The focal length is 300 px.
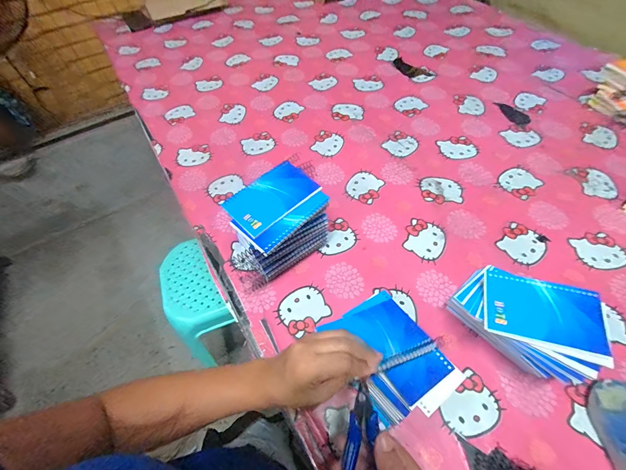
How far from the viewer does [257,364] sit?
328mm

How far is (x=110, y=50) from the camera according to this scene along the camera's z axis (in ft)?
3.609

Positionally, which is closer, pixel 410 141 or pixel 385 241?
pixel 385 241

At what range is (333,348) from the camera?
11.64 inches

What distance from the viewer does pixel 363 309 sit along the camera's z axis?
410 millimetres

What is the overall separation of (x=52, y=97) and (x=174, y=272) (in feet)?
3.622

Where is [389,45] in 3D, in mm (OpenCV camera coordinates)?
(242, -603, 968)

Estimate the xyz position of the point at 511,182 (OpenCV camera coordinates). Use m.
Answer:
(0.406, -0.106, 0.627)

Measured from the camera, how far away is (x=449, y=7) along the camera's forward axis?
1.116 meters

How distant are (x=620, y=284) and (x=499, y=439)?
13.30 inches

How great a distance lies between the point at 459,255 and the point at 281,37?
0.937 metres

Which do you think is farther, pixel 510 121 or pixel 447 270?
pixel 510 121

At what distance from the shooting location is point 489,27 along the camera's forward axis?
3.285 feet

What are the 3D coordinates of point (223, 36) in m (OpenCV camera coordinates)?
(-0.321, -0.707, 1.064)

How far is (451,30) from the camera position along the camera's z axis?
3.270 feet

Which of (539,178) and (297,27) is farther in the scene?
(297,27)

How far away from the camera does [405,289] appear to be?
500 millimetres

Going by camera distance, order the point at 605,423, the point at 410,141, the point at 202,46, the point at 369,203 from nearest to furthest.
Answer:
the point at 605,423 < the point at 369,203 < the point at 410,141 < the point at 202,46

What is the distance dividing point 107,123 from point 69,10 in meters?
0.468

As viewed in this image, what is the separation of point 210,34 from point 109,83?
2.212 ft

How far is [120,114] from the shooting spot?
1.432 meters

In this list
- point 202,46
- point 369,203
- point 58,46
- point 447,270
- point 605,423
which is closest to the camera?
point 605,423

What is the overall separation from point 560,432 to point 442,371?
17.7 cm
